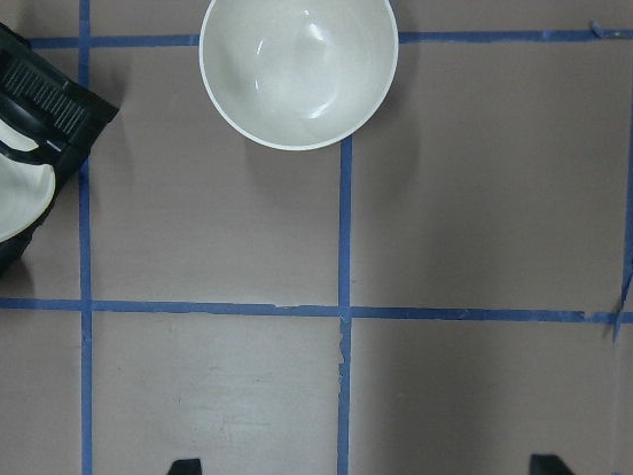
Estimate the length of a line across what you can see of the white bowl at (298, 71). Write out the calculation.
Actual size ≈ 14.3 cm
Edge pixels: (202, 75), (393, 75)
Size in pixels = 393 - 202 = 191 px
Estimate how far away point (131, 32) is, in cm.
47.2
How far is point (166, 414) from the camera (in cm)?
49.2
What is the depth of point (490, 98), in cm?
45.2
